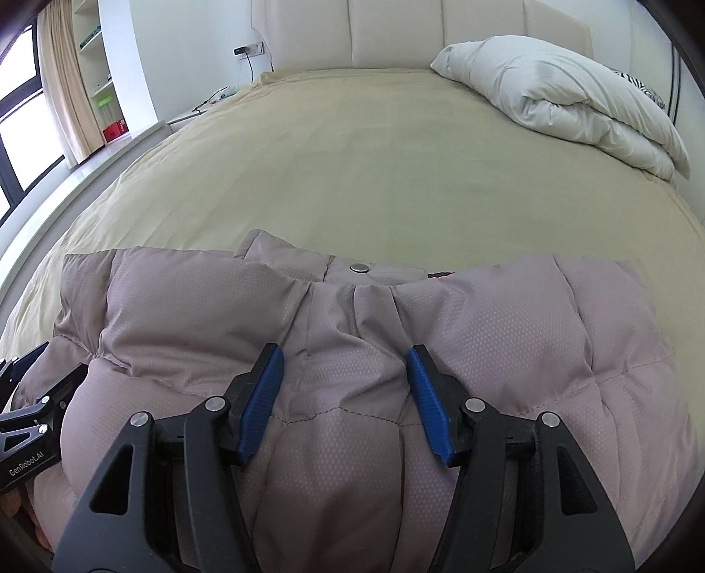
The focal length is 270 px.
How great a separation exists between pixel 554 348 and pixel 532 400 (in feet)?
0.08

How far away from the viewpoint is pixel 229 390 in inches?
3.15

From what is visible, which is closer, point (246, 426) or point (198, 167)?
point (246, 426)

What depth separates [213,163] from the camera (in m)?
0.35

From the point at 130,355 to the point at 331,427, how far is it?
0.11 metres

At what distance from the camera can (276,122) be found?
1.489 feet

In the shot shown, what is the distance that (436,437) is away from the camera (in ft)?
0.23

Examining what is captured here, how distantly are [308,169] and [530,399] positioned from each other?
0.979 feet

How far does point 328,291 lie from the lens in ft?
0.43

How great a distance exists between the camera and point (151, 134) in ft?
3.44

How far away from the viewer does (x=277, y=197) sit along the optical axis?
258mm

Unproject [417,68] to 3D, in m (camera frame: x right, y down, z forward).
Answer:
(0.327, -0.959, 0.910)

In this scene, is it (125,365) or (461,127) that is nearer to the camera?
(125,365)

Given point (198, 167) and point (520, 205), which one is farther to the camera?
point (198, 167)

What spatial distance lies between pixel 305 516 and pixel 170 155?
0.59m

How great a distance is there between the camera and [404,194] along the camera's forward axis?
9.76 inches

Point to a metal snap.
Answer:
(359, 267)

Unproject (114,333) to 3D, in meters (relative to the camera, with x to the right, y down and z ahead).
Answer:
(-0.124, 0.027, 0.108)
